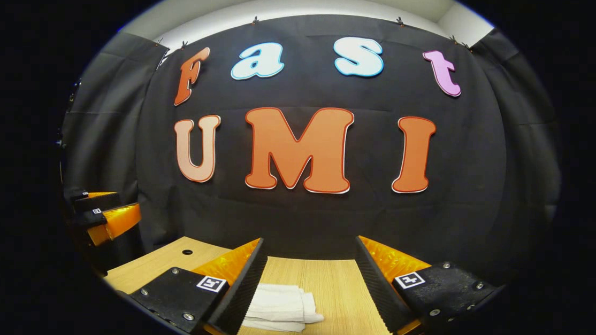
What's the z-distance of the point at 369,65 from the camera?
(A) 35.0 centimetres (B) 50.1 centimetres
B
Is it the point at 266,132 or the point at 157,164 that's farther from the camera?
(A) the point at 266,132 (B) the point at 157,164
B
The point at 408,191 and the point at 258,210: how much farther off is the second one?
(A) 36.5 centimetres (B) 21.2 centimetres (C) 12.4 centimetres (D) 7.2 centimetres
C
